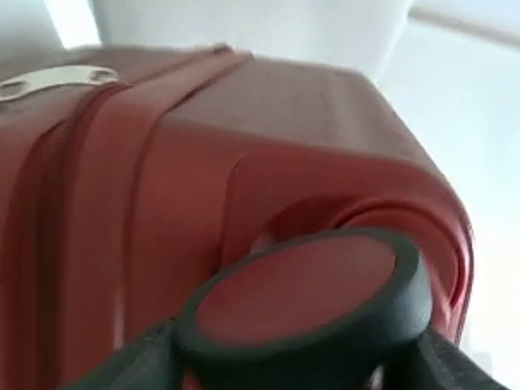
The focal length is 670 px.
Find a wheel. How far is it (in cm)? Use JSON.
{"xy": [292, 325], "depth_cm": 12.7}
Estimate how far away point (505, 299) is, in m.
1.054
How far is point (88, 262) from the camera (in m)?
0.174
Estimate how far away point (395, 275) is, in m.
0.135
